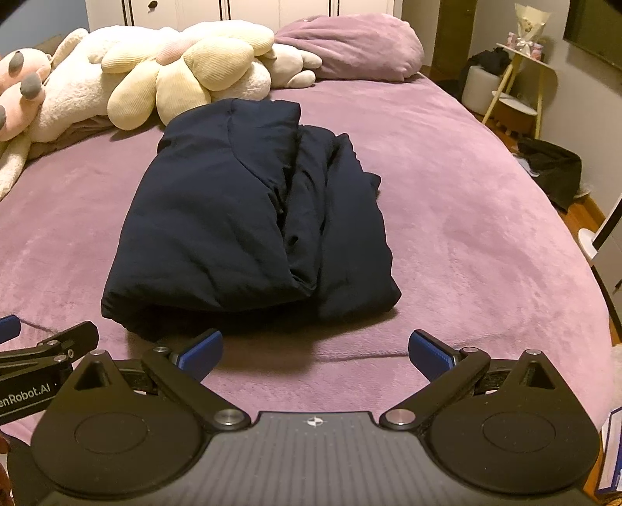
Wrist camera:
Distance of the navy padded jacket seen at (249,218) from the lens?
8.8 inches

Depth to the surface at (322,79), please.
31.0 inches

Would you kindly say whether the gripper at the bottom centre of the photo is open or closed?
The gripper is open, with a wide gap between its two blue-tipped fingers.

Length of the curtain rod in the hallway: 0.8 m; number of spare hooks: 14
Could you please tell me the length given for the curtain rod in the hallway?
0.8 m

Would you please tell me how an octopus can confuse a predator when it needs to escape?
An octopus can squirt a cloud of dark ink to confuse a predator.

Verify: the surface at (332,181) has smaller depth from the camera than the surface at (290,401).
no

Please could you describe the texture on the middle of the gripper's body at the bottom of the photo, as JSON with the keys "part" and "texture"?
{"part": "middle of the gripper's body", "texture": "ridged with parallel lines"}

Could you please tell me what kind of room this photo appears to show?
A bedroom

